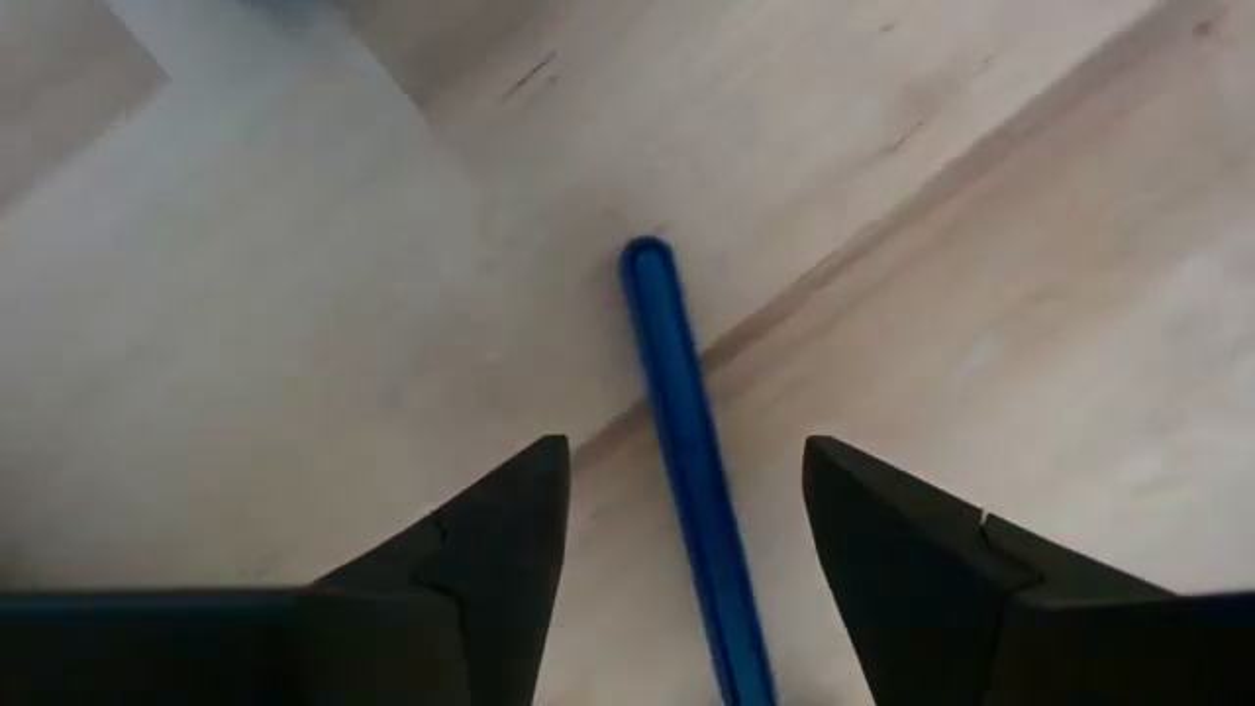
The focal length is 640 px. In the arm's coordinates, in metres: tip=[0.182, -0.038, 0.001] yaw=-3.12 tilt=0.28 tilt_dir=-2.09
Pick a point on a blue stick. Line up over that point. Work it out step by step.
Blue stick: at (689, 473)
Going straight down, the gripper lands at: (686, 462)
Offset right in the picture: about 0.001 m
Offset up in the picture: about -0.002 m
Picture right, in the arm's axes = (cos(yaw), sin(yaw)) = (cos(-3.12), sin(-3.12)) = (-1.000, -0.022)
Picture up, in the arm's axes = (-sin(yaw), cos(yaw)) = (0.022, -1.000)
Move = offset right * picture right + offset up * picture up = 0.001 * (-1.000, -0.022) + (-0.002) * (0.022, -1.000) = (-0.001, 0.002) m
Target = tip + move = (0.182, -0.038) + (-0.001, 0.002) = (0.181, -0.036) m
Distance to move = sqrt((-0.001)^2 + 0.002^2) = 0.002 m
Lined up to begin with (within 0.02 m)? 0.002 < 0.02, so yes
